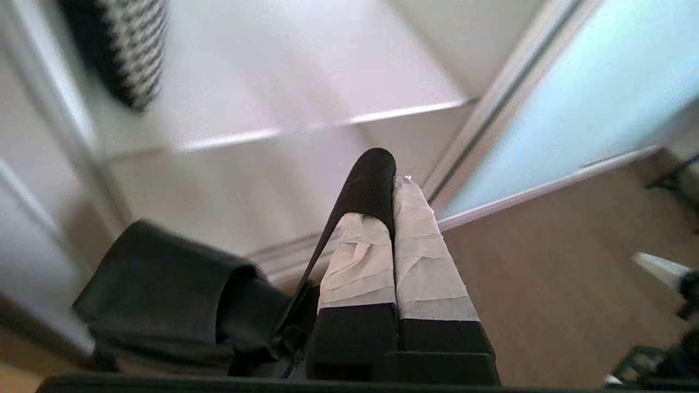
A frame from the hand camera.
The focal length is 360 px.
For my depth test, please say which of the spot at pixel [509, 166] and the spot at pixel [425, 135] is the farther object.
=> spot at pixel [509, 166]
Give the 3D distance separating the spot at pixel [509, 166] and the spot at pixel [527, 138]. (in meters) Just the number.
=> 0.133
Relative to the camera, is the spot at pixel [472, 139] farther off than the spot at pixel [565, 201]?
=> No
Compare the depth of the spot at pixel [517, 27] and the spot at pixel [527, 138]. Which is farther?
=> spot at pixel [527, 138]
Range to the spot at pixel [283, 263]? (in meters) Just the number.
=> 0.938
